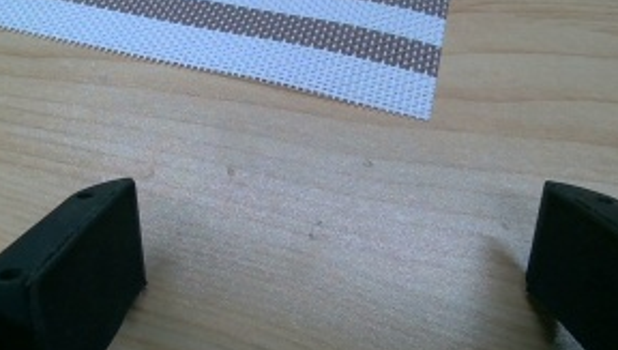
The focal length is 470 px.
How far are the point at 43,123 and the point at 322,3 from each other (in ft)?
0.280

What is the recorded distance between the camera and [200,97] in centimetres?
12.3

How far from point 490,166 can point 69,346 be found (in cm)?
9.7

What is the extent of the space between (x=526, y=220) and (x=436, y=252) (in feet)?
0.077

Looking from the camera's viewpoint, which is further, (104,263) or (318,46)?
(318,46)

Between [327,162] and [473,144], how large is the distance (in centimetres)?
3.7

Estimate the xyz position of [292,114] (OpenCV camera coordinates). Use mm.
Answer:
(-4, -16, 121)

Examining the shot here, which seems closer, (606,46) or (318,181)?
(318,181)

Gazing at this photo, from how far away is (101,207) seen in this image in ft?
0.242

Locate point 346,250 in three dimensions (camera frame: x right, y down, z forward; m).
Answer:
(0.008, 0.017, 0.104)

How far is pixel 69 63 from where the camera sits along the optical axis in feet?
0.418

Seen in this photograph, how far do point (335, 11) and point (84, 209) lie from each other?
0.314 ft

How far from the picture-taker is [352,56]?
0.429ft

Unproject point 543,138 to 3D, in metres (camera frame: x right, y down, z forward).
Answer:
(0.059, -0.009, 0.120)

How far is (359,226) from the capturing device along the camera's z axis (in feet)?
0.351

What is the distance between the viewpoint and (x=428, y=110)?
0.123m

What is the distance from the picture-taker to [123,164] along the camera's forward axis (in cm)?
11.3

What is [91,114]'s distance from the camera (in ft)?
0.392

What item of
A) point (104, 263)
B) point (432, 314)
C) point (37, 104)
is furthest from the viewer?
point (37, 104)

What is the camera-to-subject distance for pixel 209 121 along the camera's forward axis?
4.71 inches

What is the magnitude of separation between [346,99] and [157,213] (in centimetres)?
5.6

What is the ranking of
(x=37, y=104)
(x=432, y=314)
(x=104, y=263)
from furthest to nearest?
(x=37, y=104) > (x=432, y=314) > (x=104, y=263)

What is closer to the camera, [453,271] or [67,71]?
[453,271]
